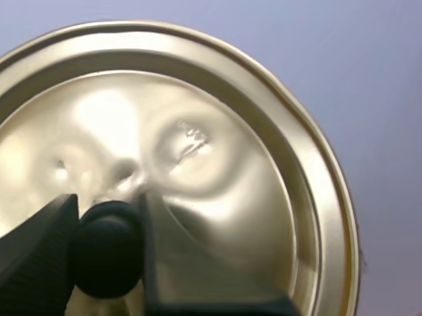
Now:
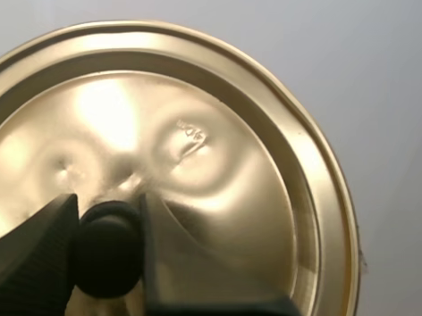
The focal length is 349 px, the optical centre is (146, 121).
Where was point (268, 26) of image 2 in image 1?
out of view
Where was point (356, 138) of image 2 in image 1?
[337, 100]
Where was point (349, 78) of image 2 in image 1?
[332, 35]
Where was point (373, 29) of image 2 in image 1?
out of view
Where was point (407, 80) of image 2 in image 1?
[391, 38]
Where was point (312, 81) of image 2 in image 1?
[294, 39]
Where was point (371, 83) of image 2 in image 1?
[354, 41]
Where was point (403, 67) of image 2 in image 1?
[388, 24]
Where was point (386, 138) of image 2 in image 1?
[368, 100]
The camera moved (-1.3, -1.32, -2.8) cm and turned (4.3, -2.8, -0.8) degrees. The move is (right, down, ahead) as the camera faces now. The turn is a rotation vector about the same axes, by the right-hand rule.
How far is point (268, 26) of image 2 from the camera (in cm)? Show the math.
Same point in image 1: out of view, so can't triangulate
Estimated depth: about 39.7 cm
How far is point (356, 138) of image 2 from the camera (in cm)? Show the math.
Same point in image 1: (337, 100)
Lens distortion: small
With the camera's turn undone = (337, 100) rotated by (-4.3, 2.8, 0.8) degrees = (360, 129)
Disparity in y = 129 - 138 = -9 px, too small to triangulate
Estimated depth: about 43.9 cm
